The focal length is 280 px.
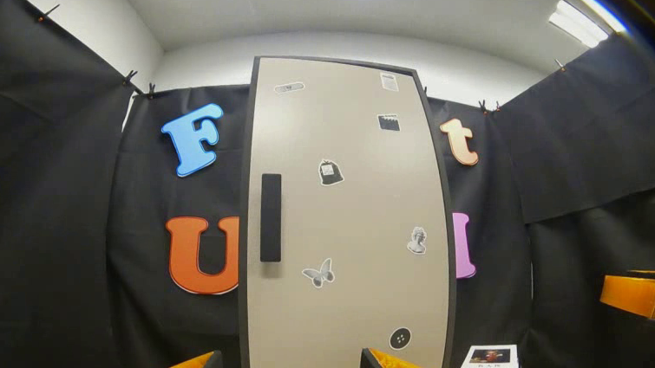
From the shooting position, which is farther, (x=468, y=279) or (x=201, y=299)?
(x=468, y=279)

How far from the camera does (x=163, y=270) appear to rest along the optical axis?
748 millimetres

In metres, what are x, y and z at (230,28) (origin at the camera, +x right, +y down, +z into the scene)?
(-0.688, -1.428, 1.756)

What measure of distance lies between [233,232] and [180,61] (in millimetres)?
1760

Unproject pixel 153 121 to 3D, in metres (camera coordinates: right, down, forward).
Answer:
(-0.717, -0.338, 0.995)

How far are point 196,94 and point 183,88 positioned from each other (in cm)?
9.5

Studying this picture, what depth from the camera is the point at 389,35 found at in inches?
72.78

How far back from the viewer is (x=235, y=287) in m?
0.75

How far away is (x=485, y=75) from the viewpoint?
175.0cm

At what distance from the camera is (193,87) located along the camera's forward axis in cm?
110.9

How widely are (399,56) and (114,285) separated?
2179 millimetres

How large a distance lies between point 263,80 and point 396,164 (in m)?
0.32

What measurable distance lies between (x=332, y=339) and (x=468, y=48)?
2516mm

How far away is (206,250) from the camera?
2.599 feet

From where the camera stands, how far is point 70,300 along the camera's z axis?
50.3cm

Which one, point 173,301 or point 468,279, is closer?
point 173,301

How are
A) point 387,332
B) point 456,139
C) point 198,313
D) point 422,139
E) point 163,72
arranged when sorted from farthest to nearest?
point 163,72, point 456,139, point 198,313, point 422,139, point 387,332

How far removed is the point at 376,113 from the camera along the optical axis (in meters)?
0.54

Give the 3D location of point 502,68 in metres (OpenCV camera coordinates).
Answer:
(1.474, -1.178, 1.812)

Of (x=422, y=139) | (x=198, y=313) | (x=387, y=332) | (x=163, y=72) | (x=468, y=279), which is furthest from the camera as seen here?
(x=163, y=72)

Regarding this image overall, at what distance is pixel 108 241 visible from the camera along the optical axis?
2.419 feet

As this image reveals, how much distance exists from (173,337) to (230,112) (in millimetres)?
986

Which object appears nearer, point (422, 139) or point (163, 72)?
point (422, 139)
